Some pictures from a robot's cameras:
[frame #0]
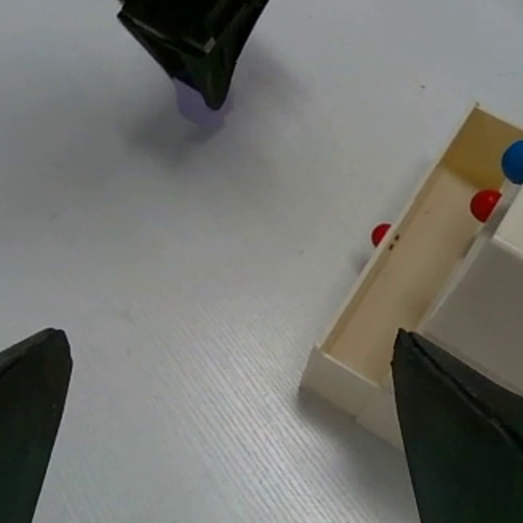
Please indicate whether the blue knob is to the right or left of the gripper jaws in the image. Right.
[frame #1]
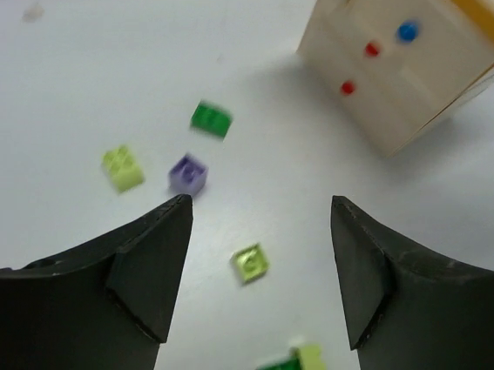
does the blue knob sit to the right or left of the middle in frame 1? Right.
